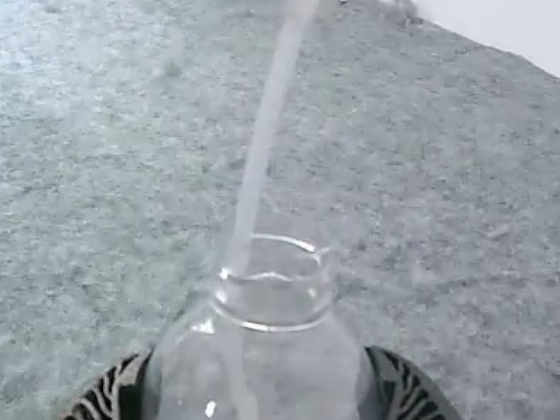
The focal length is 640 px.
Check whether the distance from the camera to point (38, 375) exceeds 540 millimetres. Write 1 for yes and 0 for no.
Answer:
0
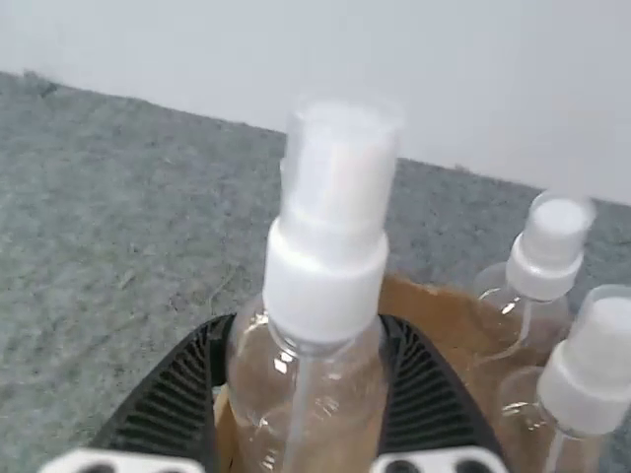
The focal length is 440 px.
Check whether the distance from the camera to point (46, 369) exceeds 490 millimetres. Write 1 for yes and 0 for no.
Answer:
0
